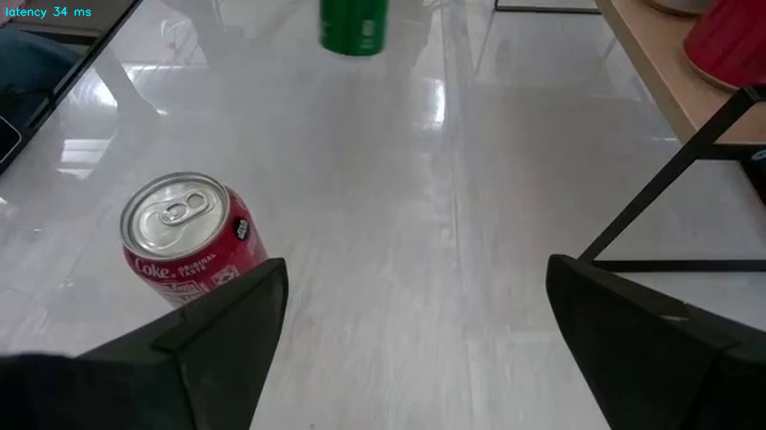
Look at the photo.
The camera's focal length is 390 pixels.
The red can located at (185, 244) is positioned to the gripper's left.
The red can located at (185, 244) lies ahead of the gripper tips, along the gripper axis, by 7.7cm.
